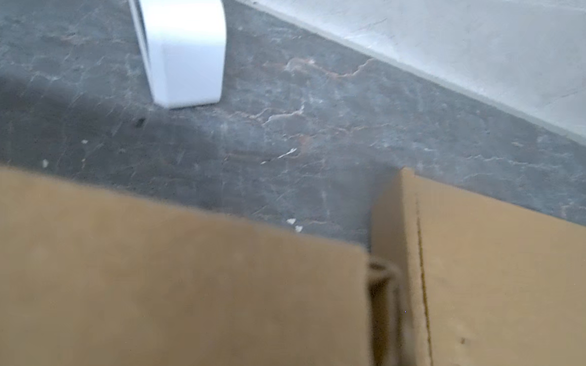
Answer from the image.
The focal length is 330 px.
Measured in 3D, the distance from the surface at (408, 250) to the surface at (448, 120) is 207 mm.
The surface at (536, 348) sits 179 mm from the camera.
In this photo, of the surface at (157, 128) and the surface at (448, 120), the more distant one is the surface at (448, 120).
Along the camera's viewing axis, the surface at (408, 250) is 191 mm out.
Taking the surface at (179, 190) as the reference, the surface at (416, 13) is farther away by 140 mm.
The range from the camera to the surface at (319, 89) is 320 mm.
